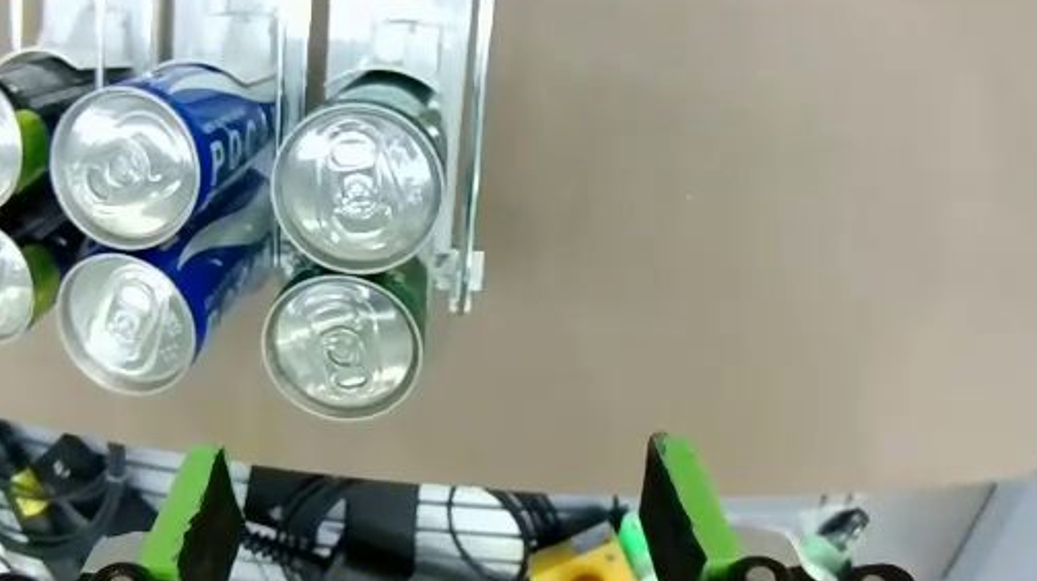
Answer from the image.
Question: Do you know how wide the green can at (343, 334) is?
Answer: 5.0 cm

